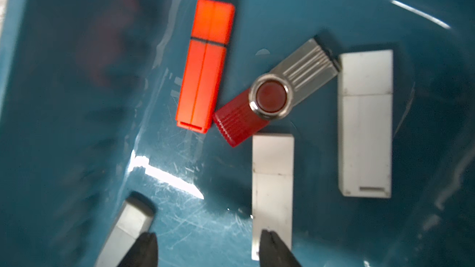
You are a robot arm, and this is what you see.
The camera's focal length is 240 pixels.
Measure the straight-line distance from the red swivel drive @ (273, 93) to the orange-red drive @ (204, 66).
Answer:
about 3.2 centimeters
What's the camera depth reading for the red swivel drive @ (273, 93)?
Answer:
about 10.1 centimeters
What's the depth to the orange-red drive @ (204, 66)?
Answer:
about 10.8 centimeters
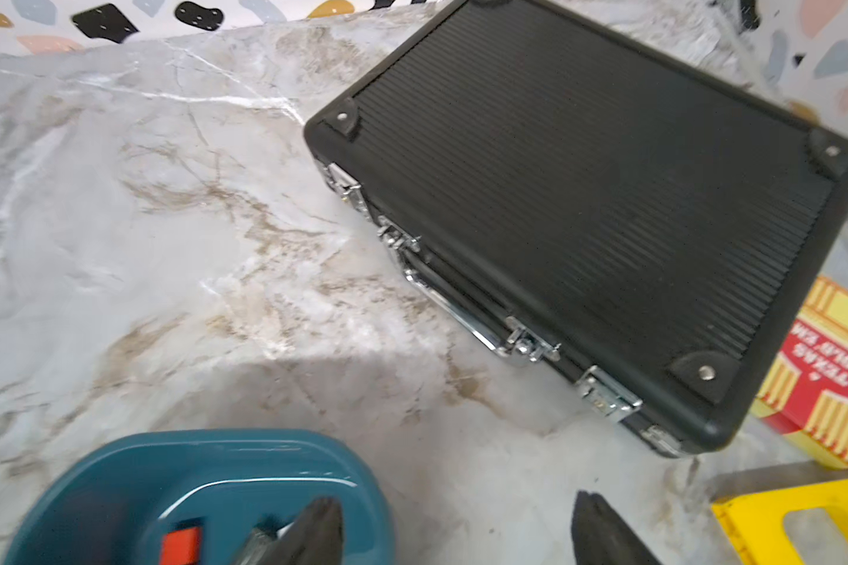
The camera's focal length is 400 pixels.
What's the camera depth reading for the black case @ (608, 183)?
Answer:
about 22.8 centimeters
